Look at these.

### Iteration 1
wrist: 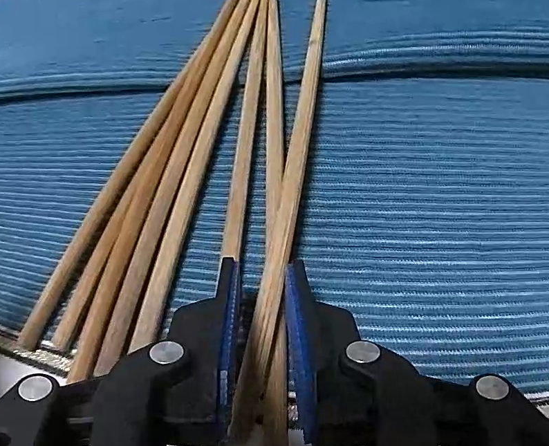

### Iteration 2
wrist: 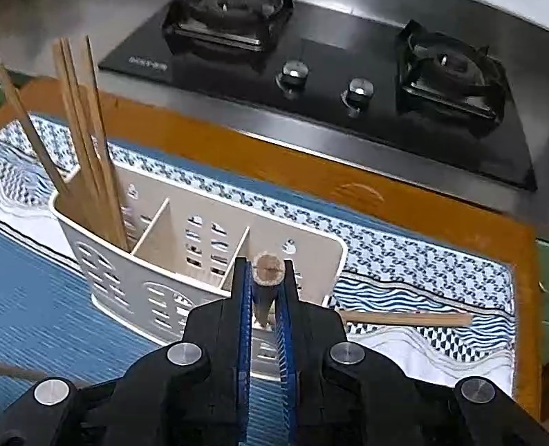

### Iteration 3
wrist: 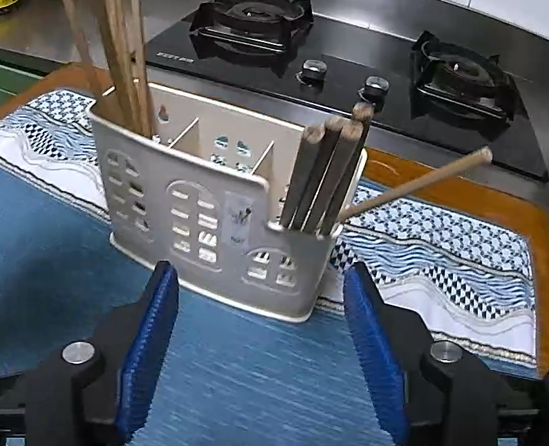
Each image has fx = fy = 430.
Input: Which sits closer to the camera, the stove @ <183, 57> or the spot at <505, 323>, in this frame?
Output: the spot at <505, 323>
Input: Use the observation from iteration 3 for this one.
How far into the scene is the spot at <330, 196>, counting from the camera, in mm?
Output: around 209 millimeters
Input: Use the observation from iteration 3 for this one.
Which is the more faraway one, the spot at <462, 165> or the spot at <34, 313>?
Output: the spot at <34, 313>
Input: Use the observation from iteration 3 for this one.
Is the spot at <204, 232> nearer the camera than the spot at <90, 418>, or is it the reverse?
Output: the spot at <90, 418>
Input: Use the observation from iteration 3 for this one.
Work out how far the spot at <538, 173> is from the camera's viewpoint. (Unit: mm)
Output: around 591 millimeters
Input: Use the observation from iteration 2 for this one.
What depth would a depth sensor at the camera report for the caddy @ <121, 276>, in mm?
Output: around 281 millimeters
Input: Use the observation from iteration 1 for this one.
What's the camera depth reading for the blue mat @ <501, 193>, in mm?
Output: around 149 millimeters
